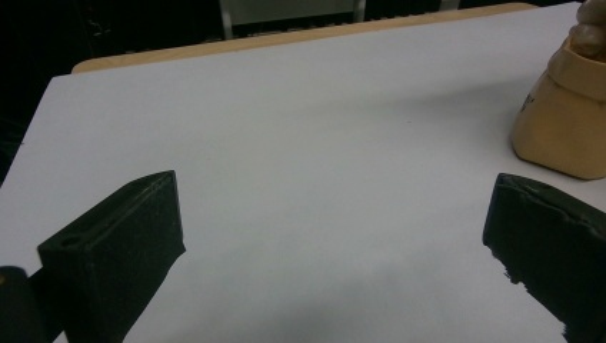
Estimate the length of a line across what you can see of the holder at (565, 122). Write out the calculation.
Physical size ≈ 8.0 cm
Edges: (558, 50), (558, 170)
Size in pixels = 170 - 50 = 120 px
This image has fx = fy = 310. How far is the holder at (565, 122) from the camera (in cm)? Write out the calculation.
Distance = focal length * physical size / size in pixels = 310 * 8.0 / 120 = 20.7 cm
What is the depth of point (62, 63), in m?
1.112
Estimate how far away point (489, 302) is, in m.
0.152
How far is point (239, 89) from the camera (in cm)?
31.2
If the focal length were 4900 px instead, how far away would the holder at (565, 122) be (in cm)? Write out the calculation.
Distance = focal length * physical size / size in pixels = 4900 * 8.0 / 120 = 326.7 cm
